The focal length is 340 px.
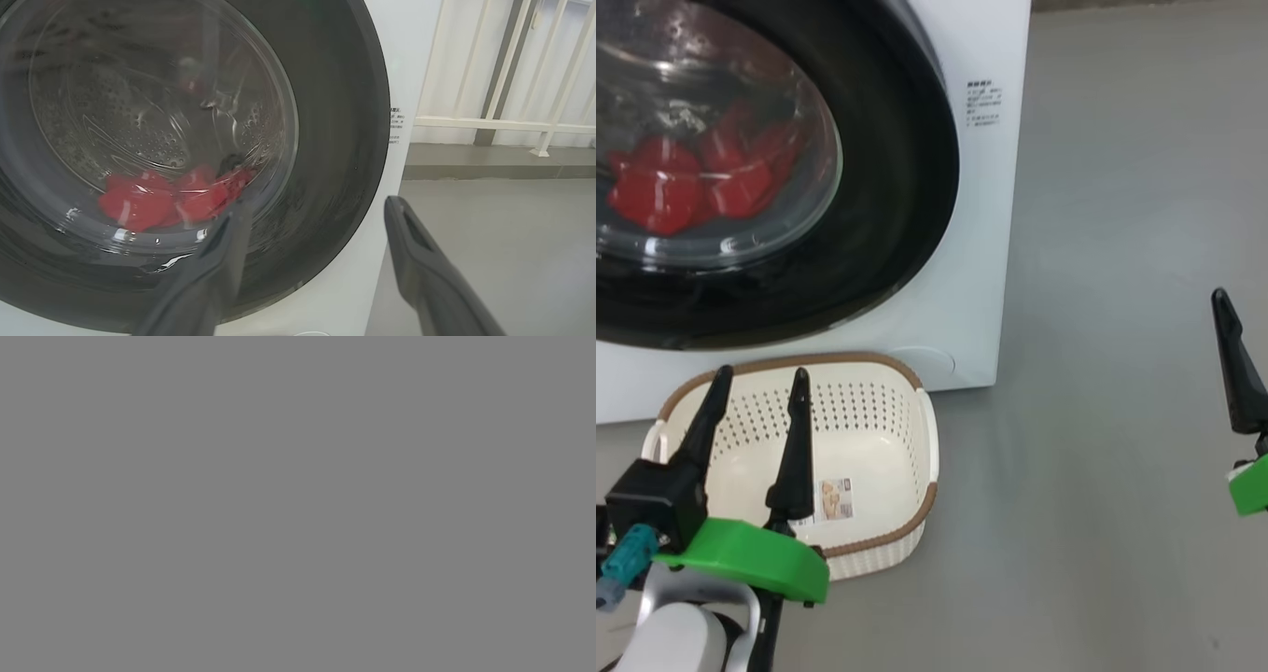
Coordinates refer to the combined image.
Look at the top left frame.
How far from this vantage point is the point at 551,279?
2.675ft

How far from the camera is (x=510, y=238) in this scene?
0.96 metres

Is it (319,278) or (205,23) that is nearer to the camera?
(205,23)

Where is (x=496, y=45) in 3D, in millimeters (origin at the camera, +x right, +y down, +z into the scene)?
(825, -508, 1281)

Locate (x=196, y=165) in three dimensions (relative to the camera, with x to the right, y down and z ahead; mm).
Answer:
(-129, -4, 445)

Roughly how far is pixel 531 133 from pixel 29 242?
1.81m

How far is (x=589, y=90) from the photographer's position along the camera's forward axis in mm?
1370

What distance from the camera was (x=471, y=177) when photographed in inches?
51.72

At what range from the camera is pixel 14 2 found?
272 millimetres

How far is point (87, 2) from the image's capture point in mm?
296

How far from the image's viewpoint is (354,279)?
1.618 ft

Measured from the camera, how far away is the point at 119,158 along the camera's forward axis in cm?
42.6

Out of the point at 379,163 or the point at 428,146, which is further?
the point at 428,146

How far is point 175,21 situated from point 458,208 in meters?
1.07

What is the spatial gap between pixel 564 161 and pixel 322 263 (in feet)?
5.02

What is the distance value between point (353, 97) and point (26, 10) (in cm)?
29.5

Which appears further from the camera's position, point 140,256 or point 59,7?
point 140,256
